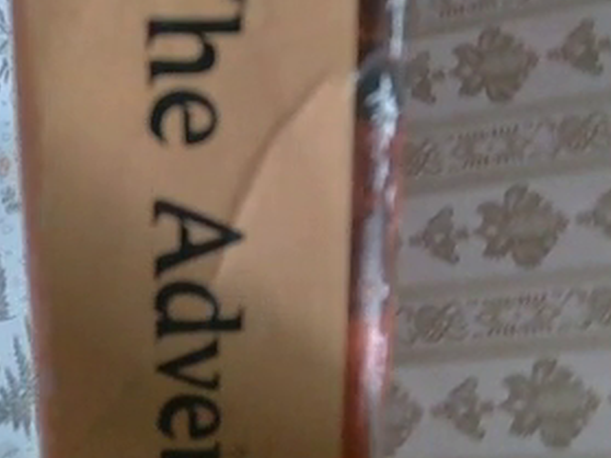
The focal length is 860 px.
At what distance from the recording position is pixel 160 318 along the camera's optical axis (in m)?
0.053

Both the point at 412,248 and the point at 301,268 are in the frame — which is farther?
the point at 412,248

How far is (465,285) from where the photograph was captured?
725 millimetres

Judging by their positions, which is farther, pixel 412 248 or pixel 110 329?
pixel 412 248

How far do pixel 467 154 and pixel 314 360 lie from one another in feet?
2.308

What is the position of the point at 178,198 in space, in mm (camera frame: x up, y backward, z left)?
(2, -51, 8)

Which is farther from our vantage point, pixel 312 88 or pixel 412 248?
pixel 412 248

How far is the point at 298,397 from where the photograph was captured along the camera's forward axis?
57mm

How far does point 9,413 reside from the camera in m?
0.476

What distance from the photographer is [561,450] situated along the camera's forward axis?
2.252 feet

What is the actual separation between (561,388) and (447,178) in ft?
0.620

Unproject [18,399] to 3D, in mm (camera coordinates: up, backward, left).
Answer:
(-99, -485, 167)

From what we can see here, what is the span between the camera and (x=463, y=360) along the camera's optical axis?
716mm

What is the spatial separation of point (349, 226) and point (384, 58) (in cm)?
1.1

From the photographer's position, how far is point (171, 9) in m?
0.048

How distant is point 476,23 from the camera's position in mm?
761

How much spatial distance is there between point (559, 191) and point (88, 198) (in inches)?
27.73

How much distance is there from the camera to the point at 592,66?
0.731 m

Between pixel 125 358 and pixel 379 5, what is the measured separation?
0.027 meters

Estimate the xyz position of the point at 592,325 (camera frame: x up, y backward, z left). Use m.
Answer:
(-0.073, -0.696, -0.219)
